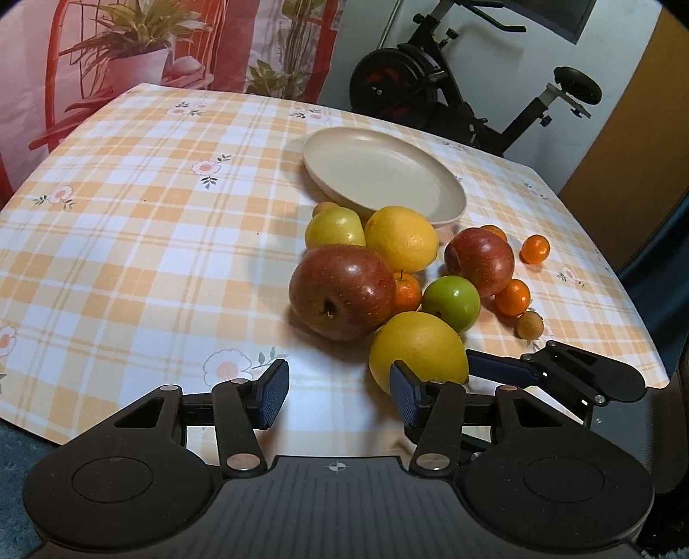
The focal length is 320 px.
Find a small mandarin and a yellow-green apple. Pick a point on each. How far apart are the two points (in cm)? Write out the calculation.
Small mandarin: pixel (407, 293), depth ≈ 22.5 cm
Yellow-green apple: pixel (336, 228), depth ≈ 23.1 cm
Offset in the image plane ≈ 6.9 cm
Depth offset = 23.1 − 22.5 = 0.6 cm
Total distance = √(offset in the image plane² + depth offset²) = √(6.9² + 0.6²) = 6.9 cm
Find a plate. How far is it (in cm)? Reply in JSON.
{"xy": [452, 202], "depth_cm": 35.5}
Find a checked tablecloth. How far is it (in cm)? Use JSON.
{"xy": [142, 241], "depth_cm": 22.7}
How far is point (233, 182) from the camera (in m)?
0.299
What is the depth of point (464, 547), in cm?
3.6
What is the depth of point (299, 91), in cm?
91.9
